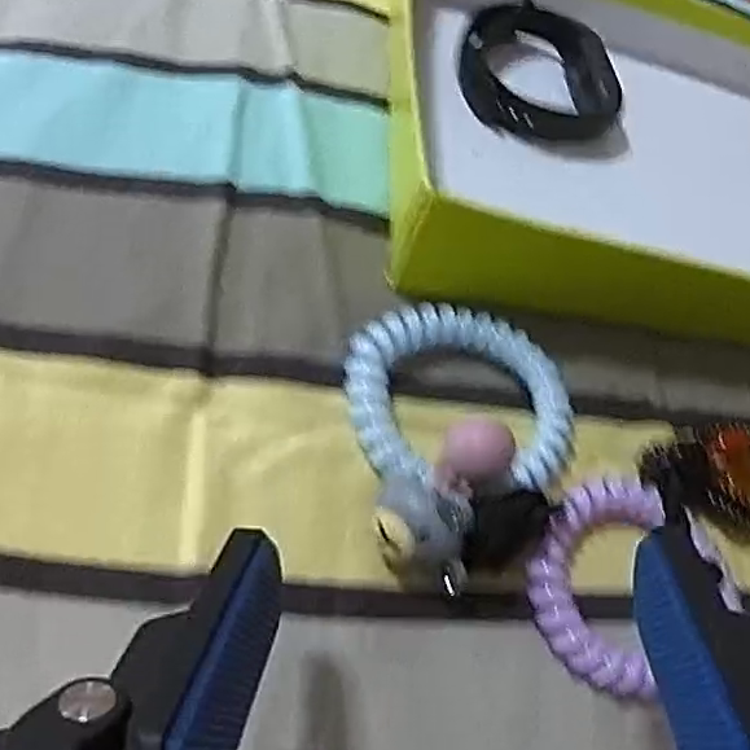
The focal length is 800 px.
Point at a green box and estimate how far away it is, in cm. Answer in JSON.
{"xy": [454, 246], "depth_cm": 18.5}
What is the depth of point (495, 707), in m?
0.15
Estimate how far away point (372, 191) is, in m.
0.21
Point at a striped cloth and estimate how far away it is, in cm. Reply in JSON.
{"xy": [22, 286], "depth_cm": 16.3}
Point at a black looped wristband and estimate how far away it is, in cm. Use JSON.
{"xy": [591, 82], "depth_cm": 25.7}
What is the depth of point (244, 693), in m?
0.10
